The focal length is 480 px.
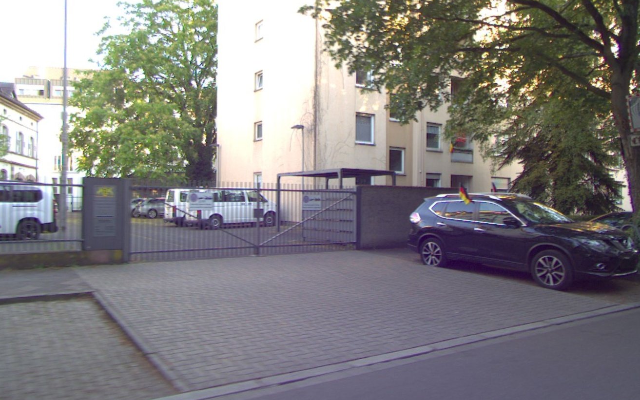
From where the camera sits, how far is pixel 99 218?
9.48 meters

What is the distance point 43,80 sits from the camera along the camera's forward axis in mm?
58059

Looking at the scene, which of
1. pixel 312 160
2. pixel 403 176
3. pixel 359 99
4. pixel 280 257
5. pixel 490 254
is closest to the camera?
pixel 490 254

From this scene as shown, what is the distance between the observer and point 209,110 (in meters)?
36.8

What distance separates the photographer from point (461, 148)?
2968 centimetres

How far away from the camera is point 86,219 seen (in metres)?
9.36

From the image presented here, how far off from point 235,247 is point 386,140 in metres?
15.4

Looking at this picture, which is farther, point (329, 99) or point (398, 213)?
point (329, 99)

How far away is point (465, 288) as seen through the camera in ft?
28.4

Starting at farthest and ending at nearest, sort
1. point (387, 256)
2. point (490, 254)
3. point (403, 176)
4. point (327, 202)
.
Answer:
point (403, 176) → point (327, 202) → point (387, 256) → point (490, 254)

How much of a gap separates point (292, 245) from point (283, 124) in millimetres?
13350

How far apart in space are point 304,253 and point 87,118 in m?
27.2

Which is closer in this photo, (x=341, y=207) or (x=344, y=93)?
(x=341, y=207)

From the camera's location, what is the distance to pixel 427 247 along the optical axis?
37.9 feet

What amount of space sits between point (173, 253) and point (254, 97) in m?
17.6

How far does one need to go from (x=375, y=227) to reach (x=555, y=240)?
18.7ft

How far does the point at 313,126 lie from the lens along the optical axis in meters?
23.1

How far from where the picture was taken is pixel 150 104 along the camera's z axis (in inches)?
1197

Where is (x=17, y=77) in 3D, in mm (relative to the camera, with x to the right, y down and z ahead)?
(-38206, -14904, 57091)

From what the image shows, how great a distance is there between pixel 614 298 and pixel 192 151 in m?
29.4

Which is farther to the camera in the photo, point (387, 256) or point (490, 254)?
point (387, 256)

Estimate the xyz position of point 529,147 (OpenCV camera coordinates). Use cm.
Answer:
(1150, -279, 2781)

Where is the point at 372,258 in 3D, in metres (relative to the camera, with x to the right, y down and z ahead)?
(1.21, 1.32, 11.48)
